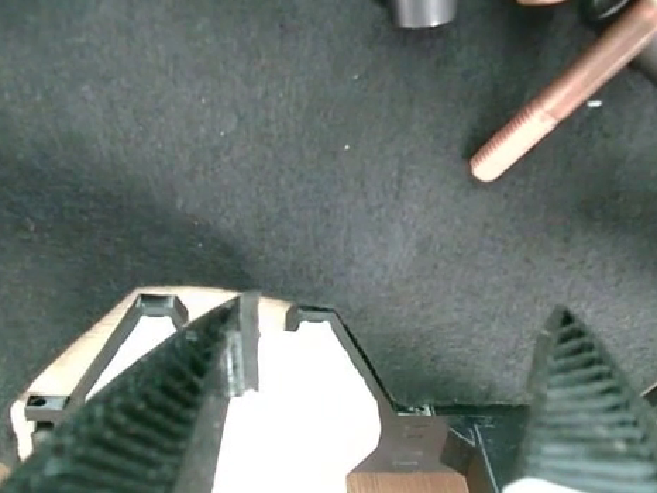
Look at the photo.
Out of the point at (385, 155) and the bolt near (575, 73), which is closer in?
=> the bolt near (575, 73)
Between the point at (377, 58) and the point at (71, 428), which is further from where the shot was taken?
=> the point at (377, 58)
Tell me if the point at (100, 165) is nearer to the camera than 100mm. Return a boolean.
=> false
